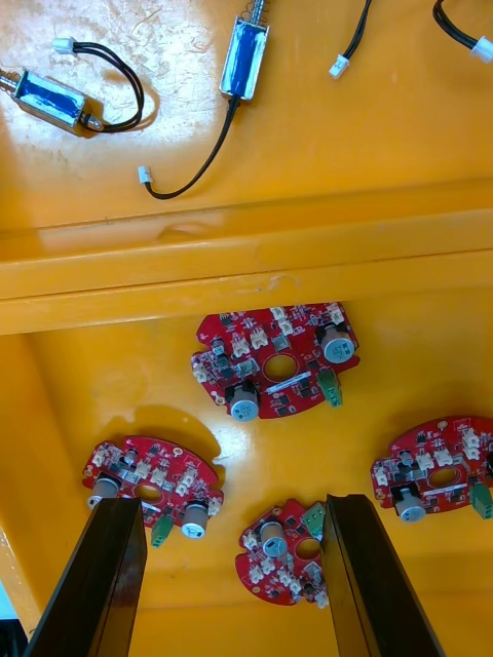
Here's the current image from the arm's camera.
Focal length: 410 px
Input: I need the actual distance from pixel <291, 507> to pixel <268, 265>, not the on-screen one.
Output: 7.6 inches
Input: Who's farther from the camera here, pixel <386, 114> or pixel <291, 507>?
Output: pixel <291, 507>
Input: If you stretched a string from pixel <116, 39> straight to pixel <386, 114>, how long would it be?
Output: Around 5.2 inches, point to point.
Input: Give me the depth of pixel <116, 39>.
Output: 7.2 inches from the camera.
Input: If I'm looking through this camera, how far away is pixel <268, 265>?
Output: The depth is 6.1 inches.
